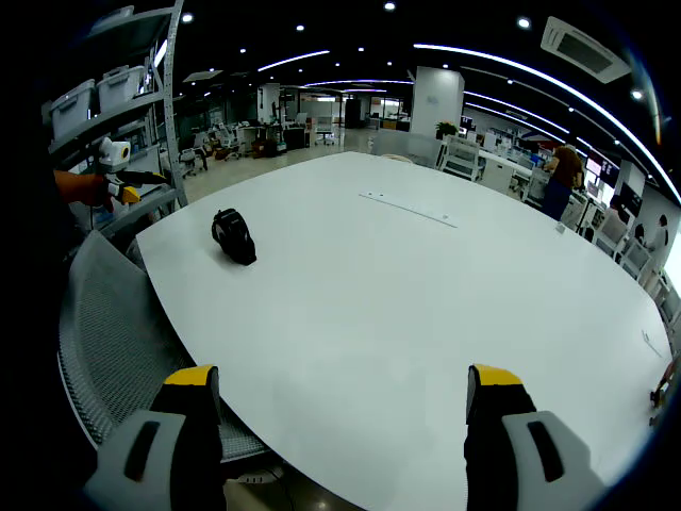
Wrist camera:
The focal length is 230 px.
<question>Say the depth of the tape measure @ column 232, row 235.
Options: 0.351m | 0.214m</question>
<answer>0.351m</answer>
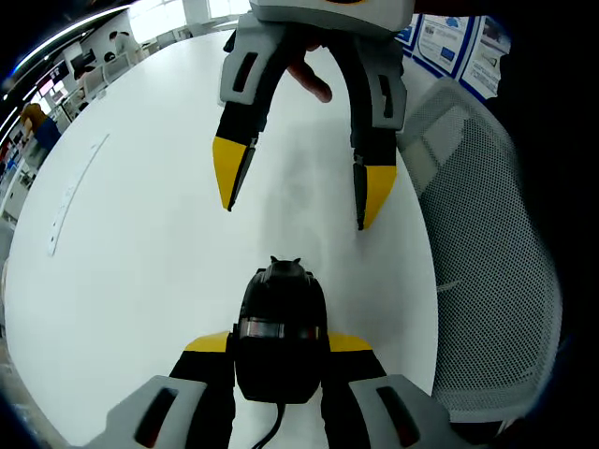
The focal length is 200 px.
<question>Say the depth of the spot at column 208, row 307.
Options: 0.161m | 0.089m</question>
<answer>0.161m</answer>
